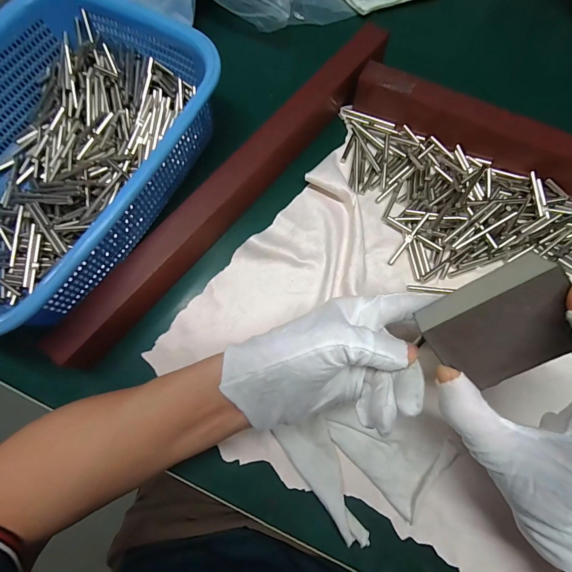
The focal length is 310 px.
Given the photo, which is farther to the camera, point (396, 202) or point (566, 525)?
point (396, 202)

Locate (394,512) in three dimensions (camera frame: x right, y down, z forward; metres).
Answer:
(0.076, 0.158, 0.218)

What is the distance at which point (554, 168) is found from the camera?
0.894ft

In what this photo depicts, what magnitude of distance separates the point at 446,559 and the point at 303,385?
16.5 centimetres

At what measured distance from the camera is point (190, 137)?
0.876ft

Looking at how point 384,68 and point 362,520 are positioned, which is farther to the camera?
point 384,68

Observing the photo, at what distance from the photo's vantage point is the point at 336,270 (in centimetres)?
27.0

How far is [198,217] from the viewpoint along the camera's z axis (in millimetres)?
249

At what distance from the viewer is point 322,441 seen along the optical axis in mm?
222

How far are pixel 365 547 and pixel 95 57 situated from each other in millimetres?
463

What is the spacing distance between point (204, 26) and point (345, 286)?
1.107 feet

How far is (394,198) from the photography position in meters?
0.29

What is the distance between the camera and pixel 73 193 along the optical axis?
0.27 meters

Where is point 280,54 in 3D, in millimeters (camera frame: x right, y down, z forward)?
(-6, -274, 371)

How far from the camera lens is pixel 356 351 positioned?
0.17 meters

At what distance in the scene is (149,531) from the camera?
35.8cm

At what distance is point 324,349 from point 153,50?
1.000 feet

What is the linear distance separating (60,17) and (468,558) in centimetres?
54.5

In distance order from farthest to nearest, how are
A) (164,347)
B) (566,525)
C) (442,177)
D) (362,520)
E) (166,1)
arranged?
(166,1) > (442,177) > (164,347) > (362,520) > (566,525)

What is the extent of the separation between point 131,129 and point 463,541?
0.42 metres

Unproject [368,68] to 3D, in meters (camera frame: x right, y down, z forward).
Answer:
(0.074, -0.195, 0.282)

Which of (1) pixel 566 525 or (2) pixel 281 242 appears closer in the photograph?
(1) pixel 566 525

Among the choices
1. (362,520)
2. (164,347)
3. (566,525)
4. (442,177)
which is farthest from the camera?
(442,177)
